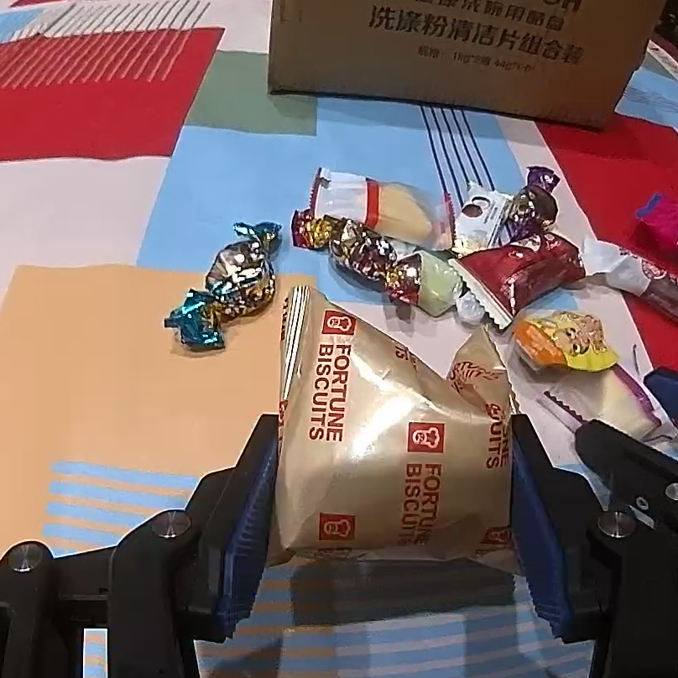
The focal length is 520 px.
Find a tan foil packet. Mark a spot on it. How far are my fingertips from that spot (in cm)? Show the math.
Where the fingertips would meet: at (391, 430), depth ~ 13.1 cm
Tan foil packet: at (391, 454), depth ~ 9.4 cm
Forward = object depth - fingertip depth = 9.4 - 13.1 = -3.7 cm
Right of the fingertips ~ 0.0 cm
Down from the fingertips ~ -0.5 cm
Distance = sqrt(forward**2 + right**2 + down**2) = sqrt((-3.7)**2 + 0.0**2 + (-0.5)**2) = 3.7 cm
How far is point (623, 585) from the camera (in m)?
0.060
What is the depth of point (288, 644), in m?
0.115
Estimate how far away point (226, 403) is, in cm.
15.8
